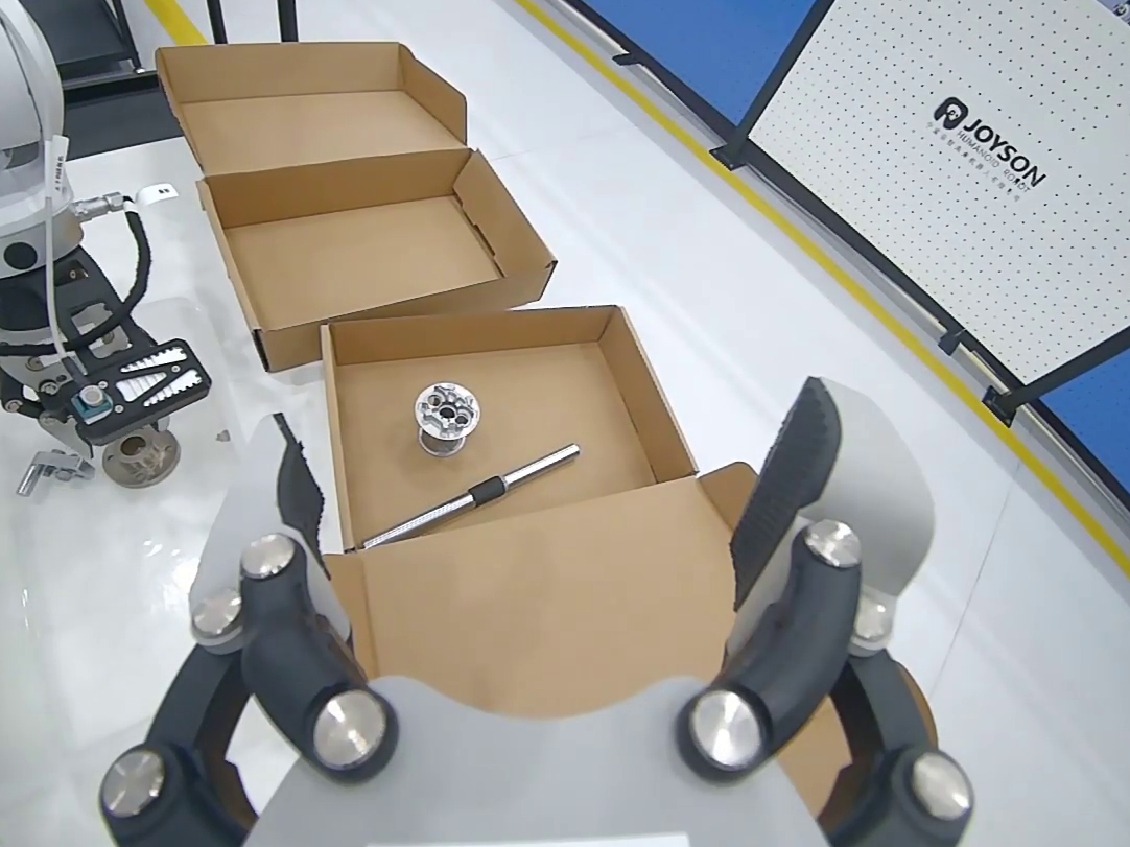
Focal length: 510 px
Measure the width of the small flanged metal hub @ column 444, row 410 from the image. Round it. 0.05 m
